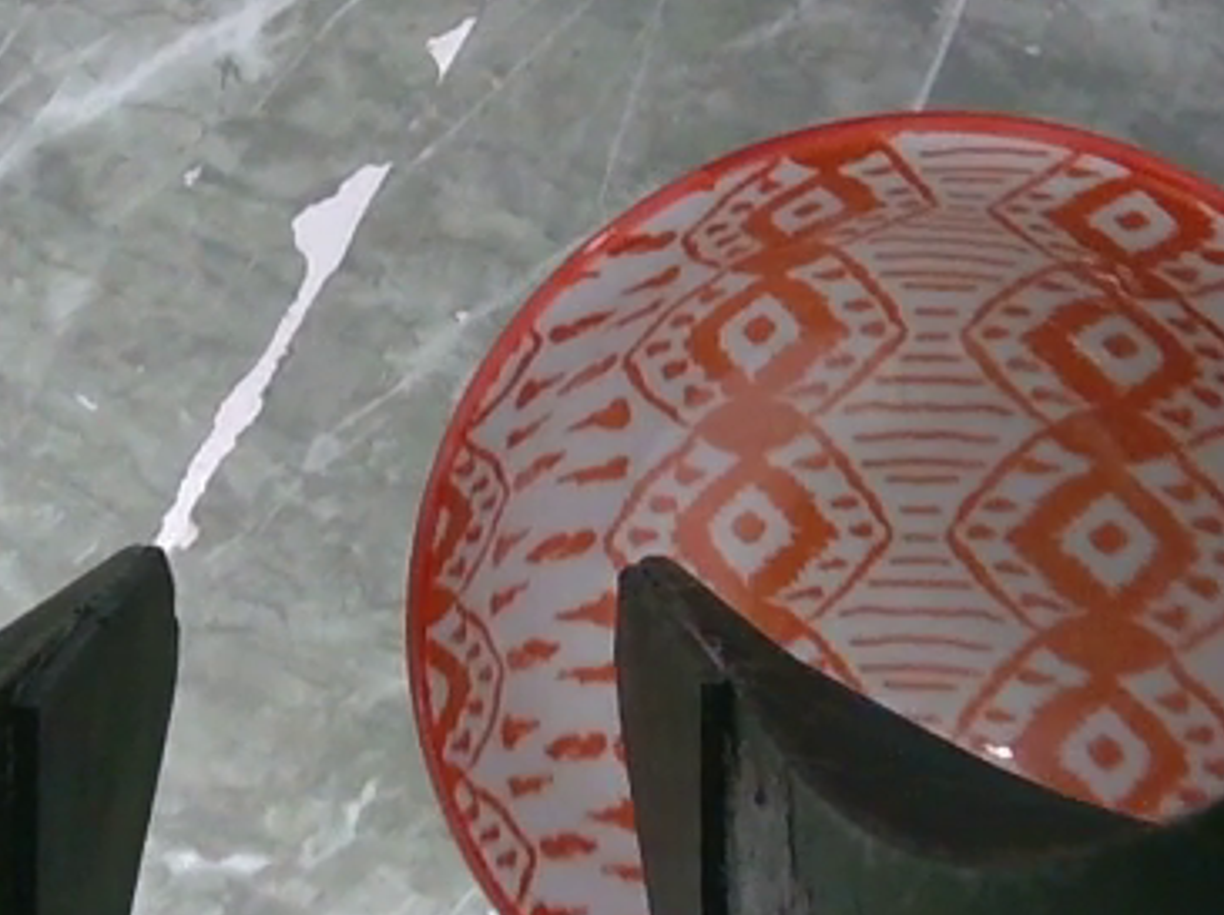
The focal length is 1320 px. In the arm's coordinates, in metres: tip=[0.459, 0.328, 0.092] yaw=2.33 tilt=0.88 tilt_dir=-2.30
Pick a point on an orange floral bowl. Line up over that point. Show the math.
Orange floral bowl: pixel (1027, 434)
Where the gripper would land: (422, 560)
Error right in the picture ≈ 0.081 m
Error up in the picture ≈ 0.014 m
Picture right, in the arm's axes = (cos(yaw), sin(yaw)) = (cos(2.33), sin(2.33)) = (-0.688, 0.725)
Picture up, in the arm's axes = (-sin(yaw), cos(yaw)) = (-0.725, -0.688)
Move = error right · picture right + error up · picture up = 0.081 · (-0.688, 0.725) + 0.014 · (-0.725, -0.688) = (-0.066, 0.049) m
Goal = tip + move = (0.459, 0.328) + (-0.066, 0.049) = (0.393, 0.377) m
Length of the move = √((-0.066)² + 0.049²) = 0.082 m
Lined up to begin with (within 0.02 m)? 0.082 ≥ 0.02, so no
